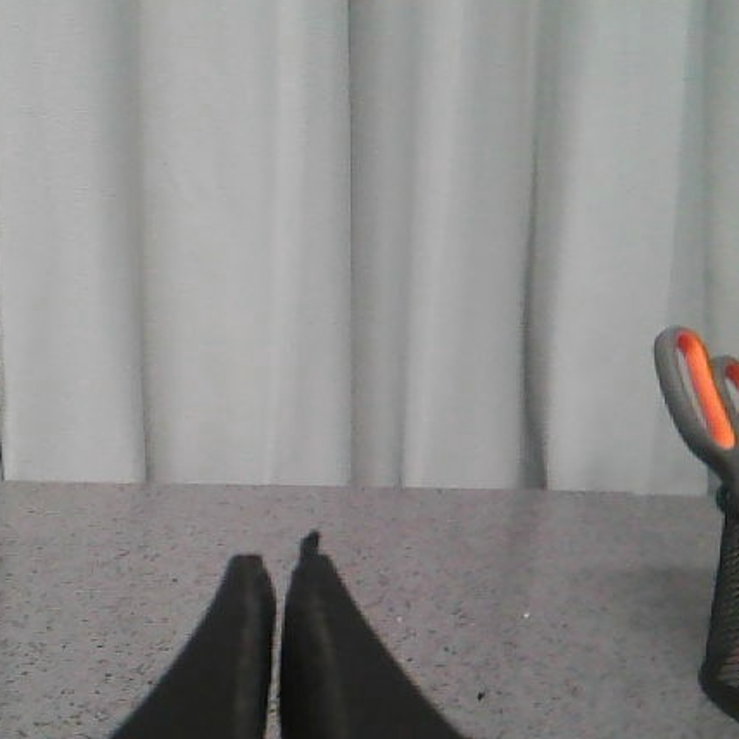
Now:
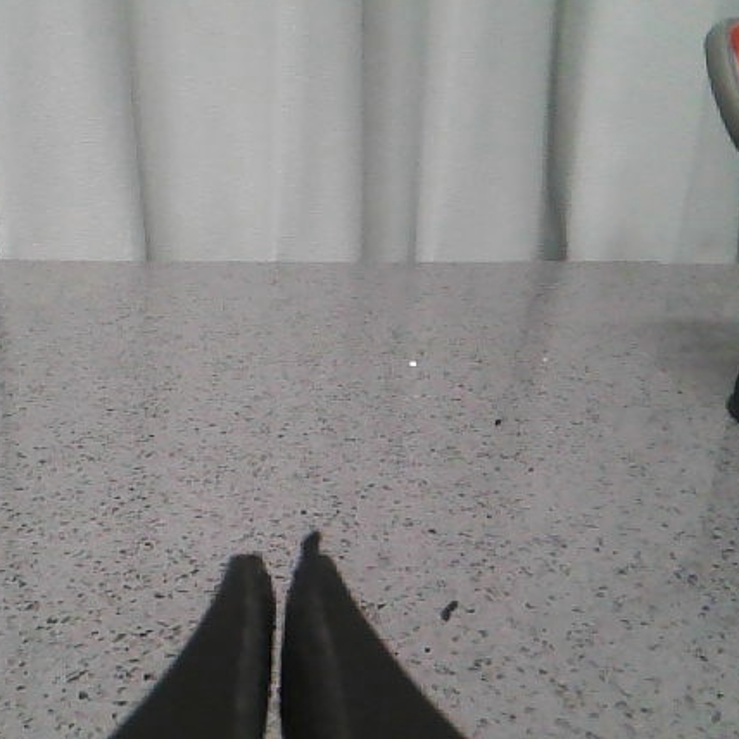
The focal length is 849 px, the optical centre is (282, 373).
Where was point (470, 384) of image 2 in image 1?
[454, 644]
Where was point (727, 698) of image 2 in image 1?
out of view
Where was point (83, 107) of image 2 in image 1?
[95, 345]
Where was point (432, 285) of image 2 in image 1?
[418, 517]
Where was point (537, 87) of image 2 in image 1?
[512, 332]
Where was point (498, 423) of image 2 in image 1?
[480, 697]
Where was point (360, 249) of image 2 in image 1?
[349, 474]
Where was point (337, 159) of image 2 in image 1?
[329, 393]
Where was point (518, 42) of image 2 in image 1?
[493, 295]
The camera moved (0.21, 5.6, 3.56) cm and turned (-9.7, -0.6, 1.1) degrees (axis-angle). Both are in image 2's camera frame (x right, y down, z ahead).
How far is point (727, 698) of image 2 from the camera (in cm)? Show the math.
Same point in image 1: out of view, so can't triangulate
Estimated depth ≈ 22.6 cm
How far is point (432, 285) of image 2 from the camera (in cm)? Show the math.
Same point in image 1: (418, 517)
Lens distortion: small
Without the rotation = (418, 517) rotated by (9.7, 0.6, -1.1) degrees = (427, 369)
Shift in y = 369 − 285 = 84 px
Pixels from centre = 369 − 373 = -4 px
Depth = (focal length × move down − pixels from centre × move ahead) / shift = (849 × 5.6 − (-4) × 3.56) / 84 = (4754.4 − (-14.24)) / 84 = 4768.64 / 84 = 56.8 cm
